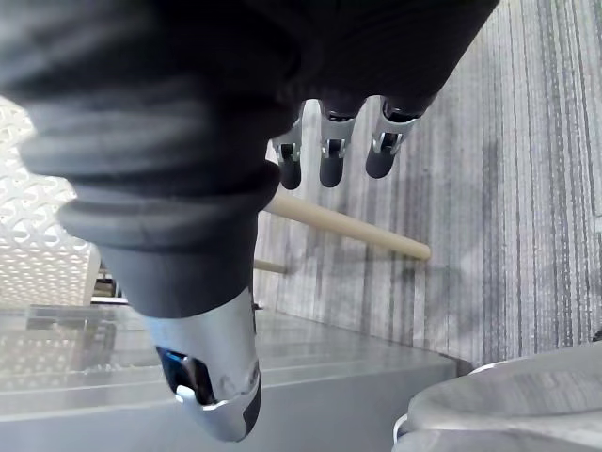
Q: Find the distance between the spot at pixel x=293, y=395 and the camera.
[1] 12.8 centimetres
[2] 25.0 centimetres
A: [2] 25.0 centimetres
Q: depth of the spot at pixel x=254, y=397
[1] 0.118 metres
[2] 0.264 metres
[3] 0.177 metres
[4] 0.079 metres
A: [4] 0.079 metres
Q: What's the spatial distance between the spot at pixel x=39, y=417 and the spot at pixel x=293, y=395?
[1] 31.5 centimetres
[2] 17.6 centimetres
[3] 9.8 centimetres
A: [2] 17.6 centimetres
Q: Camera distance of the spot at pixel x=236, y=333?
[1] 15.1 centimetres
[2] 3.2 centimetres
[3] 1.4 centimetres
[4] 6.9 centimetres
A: [4] 6.9 centimetres
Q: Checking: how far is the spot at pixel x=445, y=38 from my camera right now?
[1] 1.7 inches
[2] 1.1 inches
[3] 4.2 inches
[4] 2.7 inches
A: [4] 2.7 inches
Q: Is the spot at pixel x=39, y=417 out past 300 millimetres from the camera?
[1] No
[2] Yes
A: [1] No
